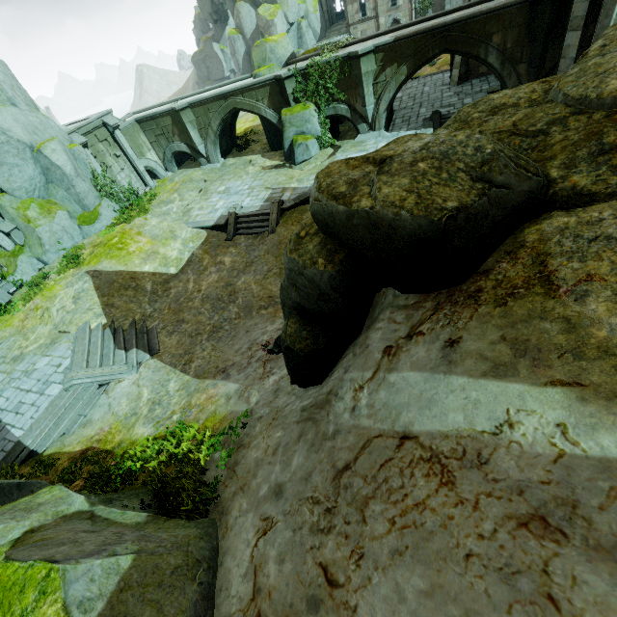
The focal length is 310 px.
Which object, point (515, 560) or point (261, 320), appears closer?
point (515, 560)

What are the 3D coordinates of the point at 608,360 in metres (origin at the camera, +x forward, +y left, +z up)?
(2.64, -2.57, -0.44)

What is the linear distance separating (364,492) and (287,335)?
283cm

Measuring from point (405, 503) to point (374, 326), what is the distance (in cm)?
244

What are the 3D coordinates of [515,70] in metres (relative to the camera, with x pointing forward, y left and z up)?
(17.28, -11.58, 13.31)

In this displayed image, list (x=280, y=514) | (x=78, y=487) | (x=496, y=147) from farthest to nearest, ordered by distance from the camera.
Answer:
1. (x=78, y=487)
2. (x=280, y=514)
3. (x=496, y=147)

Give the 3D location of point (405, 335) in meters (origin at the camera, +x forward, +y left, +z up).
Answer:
(4.27, -1.34, -0.38)

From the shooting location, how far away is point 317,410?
518 cm

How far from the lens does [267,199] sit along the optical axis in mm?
19625

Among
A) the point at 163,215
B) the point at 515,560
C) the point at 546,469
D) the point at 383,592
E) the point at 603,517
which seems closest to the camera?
the point at 603,517

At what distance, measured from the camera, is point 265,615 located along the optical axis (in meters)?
3.58

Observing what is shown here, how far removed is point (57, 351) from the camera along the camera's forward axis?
1456 centimetres

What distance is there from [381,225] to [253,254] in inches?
557

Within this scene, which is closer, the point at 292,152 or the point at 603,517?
the point at 603,517

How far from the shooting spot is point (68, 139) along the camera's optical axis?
67.7 ft

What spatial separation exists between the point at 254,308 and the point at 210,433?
7.55 m

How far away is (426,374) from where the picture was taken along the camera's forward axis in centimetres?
369

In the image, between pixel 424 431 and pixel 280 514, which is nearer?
pixel 424 431

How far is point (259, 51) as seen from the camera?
75.3ft

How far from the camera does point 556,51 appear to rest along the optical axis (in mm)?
16344

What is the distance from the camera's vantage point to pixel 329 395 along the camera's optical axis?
508 centimetres

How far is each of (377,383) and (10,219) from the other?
24820 mm

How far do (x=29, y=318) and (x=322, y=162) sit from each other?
65.5 feet
